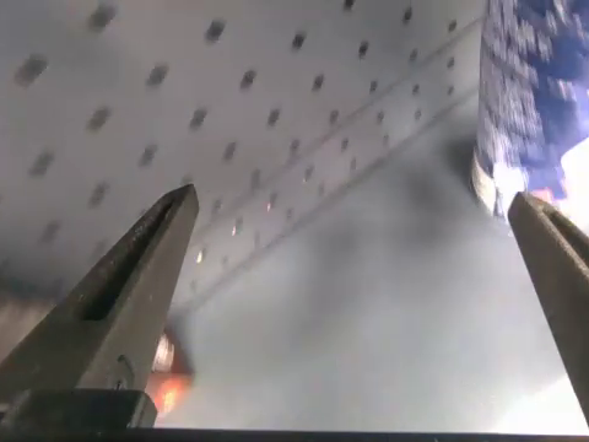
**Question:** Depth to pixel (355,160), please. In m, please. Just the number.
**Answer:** 0.248

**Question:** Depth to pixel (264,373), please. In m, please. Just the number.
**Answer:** 0.238

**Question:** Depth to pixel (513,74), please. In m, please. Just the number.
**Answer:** 0.121

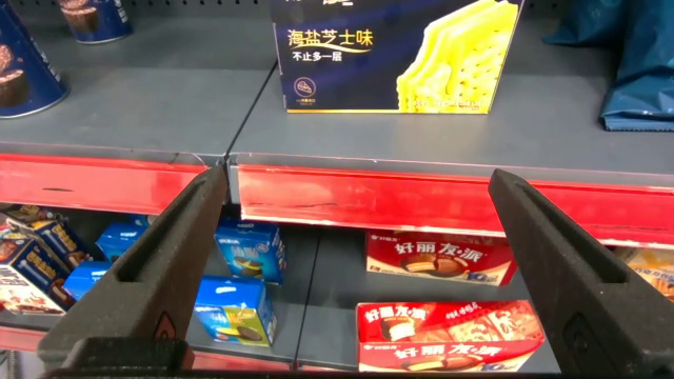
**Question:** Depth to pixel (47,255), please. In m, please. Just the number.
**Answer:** 0.584

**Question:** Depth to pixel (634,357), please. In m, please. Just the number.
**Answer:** 0.062

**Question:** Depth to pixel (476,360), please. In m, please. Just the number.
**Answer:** 0.499

